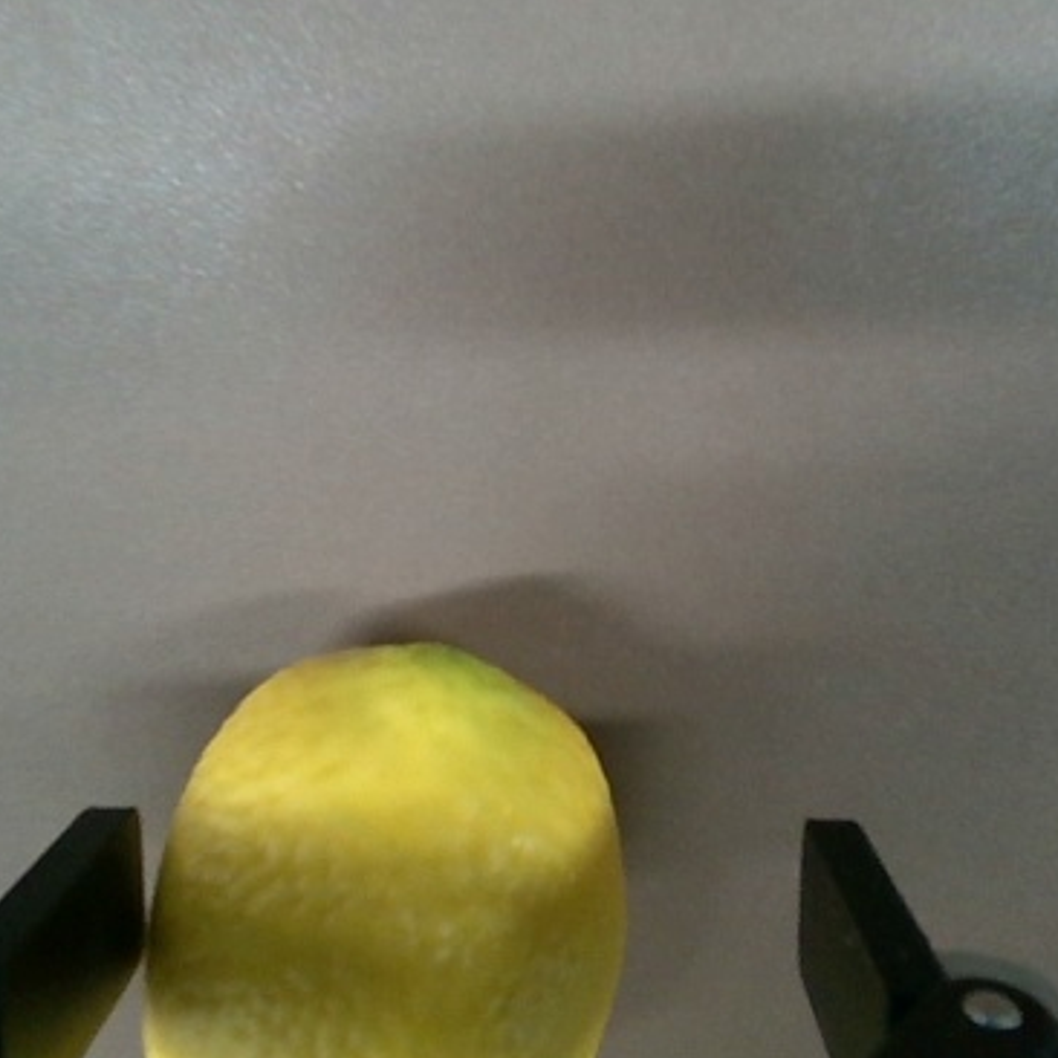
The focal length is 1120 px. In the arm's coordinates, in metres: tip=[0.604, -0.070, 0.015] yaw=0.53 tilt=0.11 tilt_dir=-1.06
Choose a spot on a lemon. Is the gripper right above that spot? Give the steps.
Lemon: at (383, 894)
Where the gripper would land: (473, 872)
Gap right in the image ~ -0.006 m
Gap up in the image ~ 0.021 m
Image right, in the arm's axes = (cos(yaw), sin(yaw)) = (cos(0.53), sin(0.53)) = (0.863, 0.506)
Image up, in the arm's axes = (-sin(yaw), cos(yaw)) = (-0.506, 0.863)
Move = gap right * image right + gap up * image up = -0.006 * (0.863, 0.506) + 0.021 * (-0.506, 0.863) = (-0.016, 0.015) m
Target = tip + move = (0.604, -0.070) + (-0.016, 0.015) = (0.588, -0.055) m
Length of the move = sqrt((-0.016)**2 + 0.015**2) = 0.022 m
Lined up (within 0.02 m)? 0.022 >= 0.02, so no
